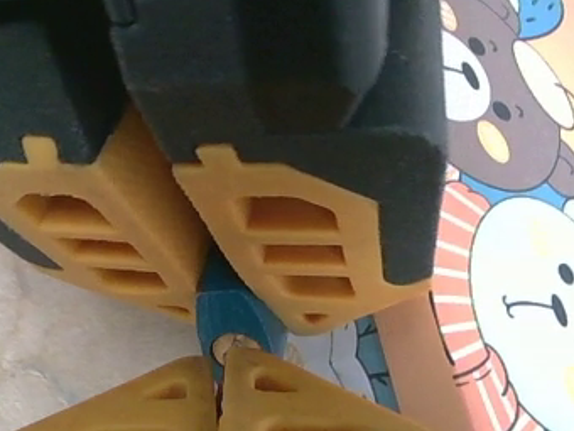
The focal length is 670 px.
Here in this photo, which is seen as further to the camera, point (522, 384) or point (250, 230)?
point (522, 384)

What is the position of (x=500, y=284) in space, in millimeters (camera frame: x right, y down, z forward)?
(37, 12, 121)

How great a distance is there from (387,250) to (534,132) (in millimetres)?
80

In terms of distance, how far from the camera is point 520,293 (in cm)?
12.3

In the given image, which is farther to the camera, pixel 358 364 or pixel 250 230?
pixel 358 364

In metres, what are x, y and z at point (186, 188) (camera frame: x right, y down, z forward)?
(-0.010, -0.003, 0.066)

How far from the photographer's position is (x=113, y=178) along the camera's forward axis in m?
0.07

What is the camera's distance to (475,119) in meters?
0.14

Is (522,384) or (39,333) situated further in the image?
(39,333)

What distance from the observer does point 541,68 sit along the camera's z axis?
0.503 ft

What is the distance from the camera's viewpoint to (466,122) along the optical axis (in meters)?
0.13

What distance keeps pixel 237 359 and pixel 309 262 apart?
0.059ft

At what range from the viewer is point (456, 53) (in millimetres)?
140

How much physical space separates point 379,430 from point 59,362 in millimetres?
98

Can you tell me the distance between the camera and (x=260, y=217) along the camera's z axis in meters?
0.07

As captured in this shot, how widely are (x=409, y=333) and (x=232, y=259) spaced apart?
1.65 inches

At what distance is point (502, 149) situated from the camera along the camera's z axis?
5.35 inches
